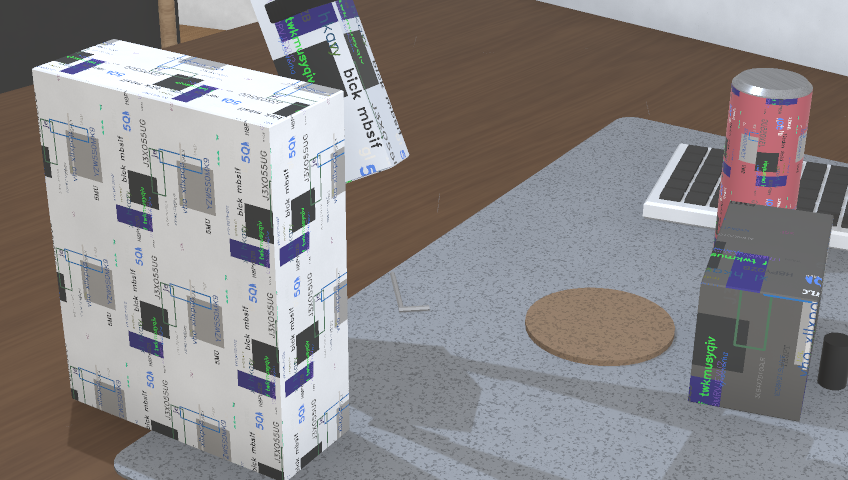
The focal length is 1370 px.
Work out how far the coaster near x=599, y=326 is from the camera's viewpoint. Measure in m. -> 0.874 meters
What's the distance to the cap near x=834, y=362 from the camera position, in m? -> 0.807 meters
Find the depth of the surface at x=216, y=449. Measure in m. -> 0.745 meters
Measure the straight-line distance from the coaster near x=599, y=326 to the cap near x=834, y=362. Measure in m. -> 0.148 meters
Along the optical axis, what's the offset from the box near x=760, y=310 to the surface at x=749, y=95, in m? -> 0.139 meters
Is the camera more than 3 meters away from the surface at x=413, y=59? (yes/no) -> No
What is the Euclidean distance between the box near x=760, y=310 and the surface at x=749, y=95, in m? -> 0.196 meters
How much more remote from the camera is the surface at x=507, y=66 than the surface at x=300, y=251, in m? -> 0.673 meters
